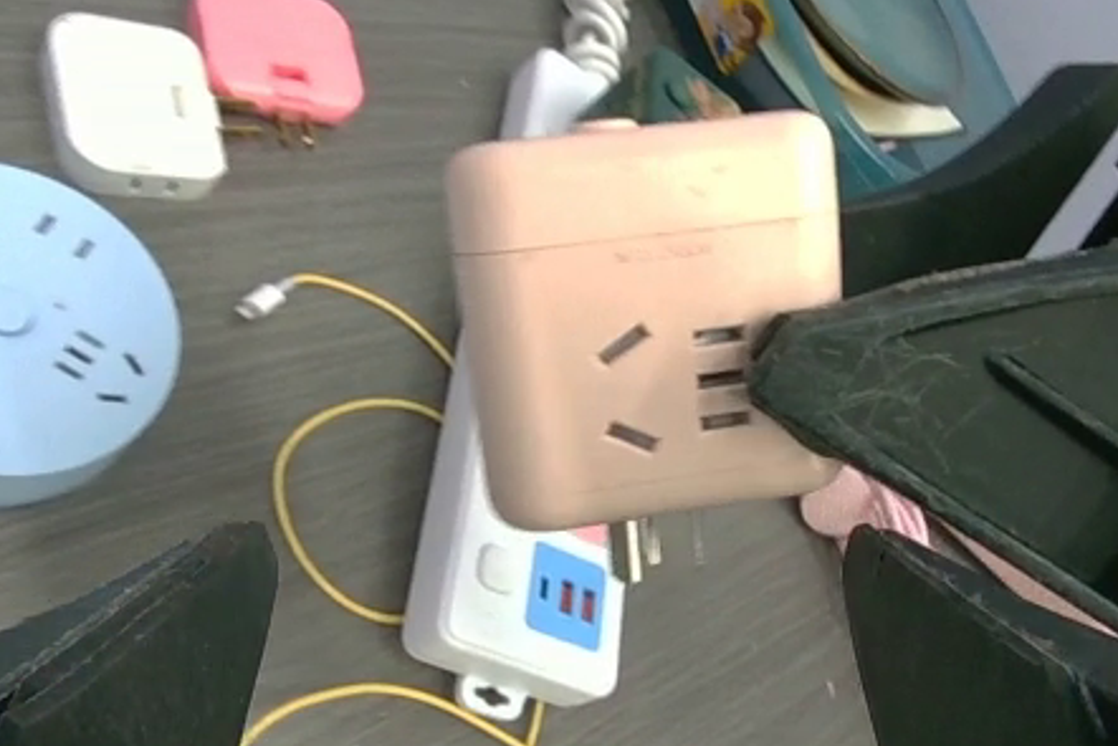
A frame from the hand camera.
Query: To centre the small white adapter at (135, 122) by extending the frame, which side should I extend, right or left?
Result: left
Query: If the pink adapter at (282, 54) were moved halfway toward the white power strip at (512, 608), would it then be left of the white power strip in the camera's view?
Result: yes
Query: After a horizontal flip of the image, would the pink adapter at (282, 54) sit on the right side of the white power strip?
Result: yes
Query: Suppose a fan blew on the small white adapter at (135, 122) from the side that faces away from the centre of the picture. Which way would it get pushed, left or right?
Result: right
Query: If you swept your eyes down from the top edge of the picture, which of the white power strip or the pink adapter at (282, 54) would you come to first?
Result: the pink adapter
